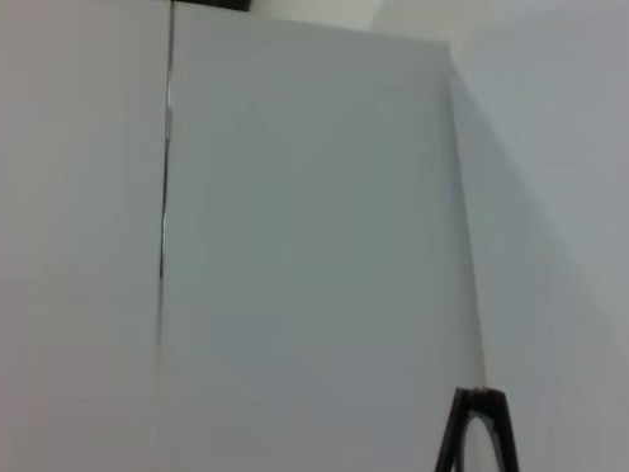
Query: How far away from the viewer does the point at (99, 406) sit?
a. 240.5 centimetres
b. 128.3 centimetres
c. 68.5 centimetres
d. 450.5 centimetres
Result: c.
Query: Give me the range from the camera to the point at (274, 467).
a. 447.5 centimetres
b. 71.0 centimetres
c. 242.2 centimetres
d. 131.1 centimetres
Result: b.
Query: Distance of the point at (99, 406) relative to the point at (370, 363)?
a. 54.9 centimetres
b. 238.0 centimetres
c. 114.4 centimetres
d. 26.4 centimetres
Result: d.
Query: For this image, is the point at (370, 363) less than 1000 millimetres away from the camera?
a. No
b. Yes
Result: b.
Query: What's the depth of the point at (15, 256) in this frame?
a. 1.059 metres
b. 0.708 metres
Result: b.
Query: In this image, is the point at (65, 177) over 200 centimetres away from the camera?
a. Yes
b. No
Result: b.
